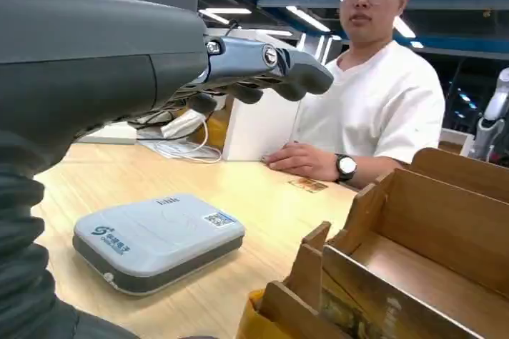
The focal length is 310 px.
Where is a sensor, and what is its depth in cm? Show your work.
Pixel: (156, 239)
Edge pixels: (84, 259), (243, 227)
Span in the image = √((243 - 84)² + (259 - 227)²) = 162 px
Real span ≈ 12.6 cm
Distance = focal length · real span / span in the image = 310 · 12.6 / 162 = 24.1 cm
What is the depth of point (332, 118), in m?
0.891
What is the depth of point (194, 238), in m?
0.237
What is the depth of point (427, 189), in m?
0.201
